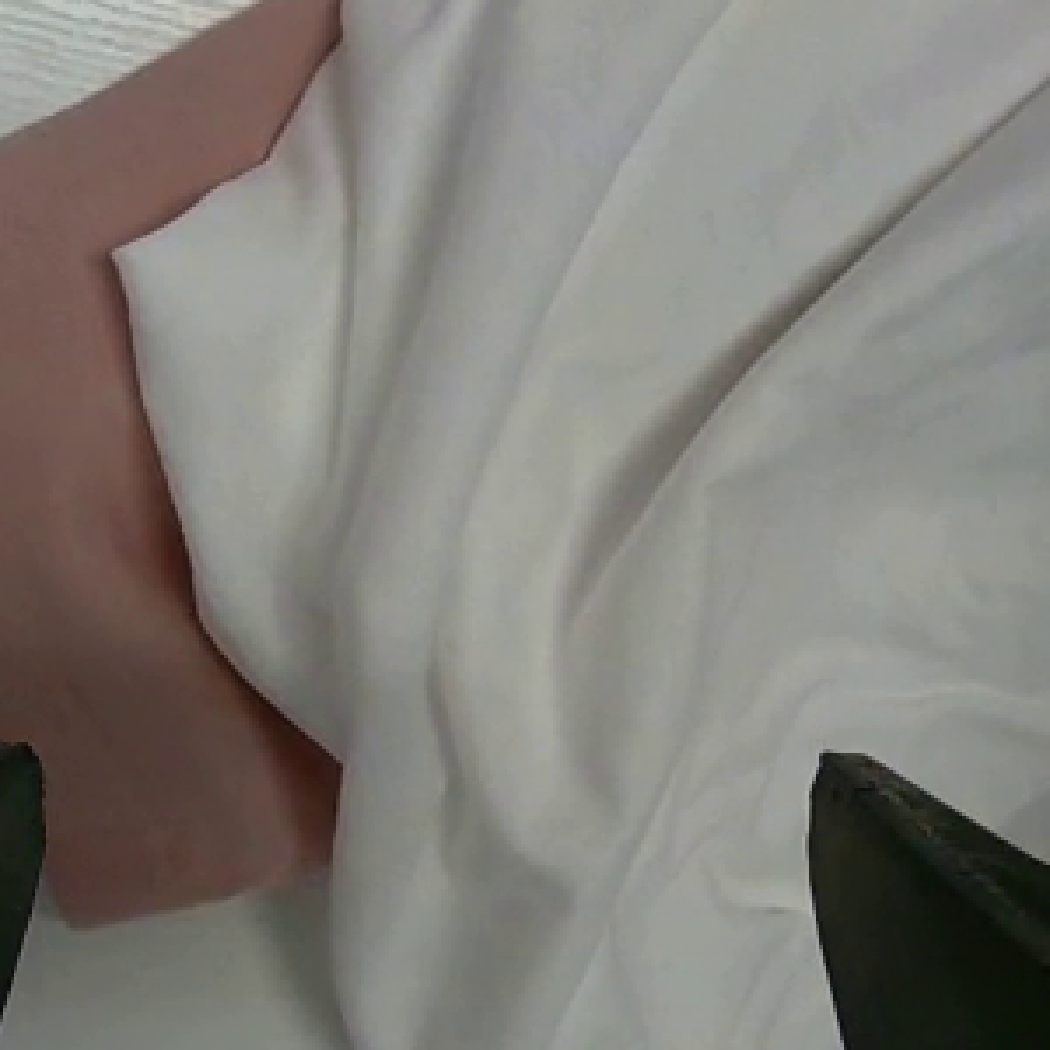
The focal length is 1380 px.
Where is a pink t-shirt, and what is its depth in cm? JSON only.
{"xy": [75, 579], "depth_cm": 24.6}
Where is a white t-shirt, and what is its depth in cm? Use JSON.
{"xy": [775, 404], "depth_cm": 24.9}
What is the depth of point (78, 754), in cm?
26.0
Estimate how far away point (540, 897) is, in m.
0.27
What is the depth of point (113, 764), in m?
0.26
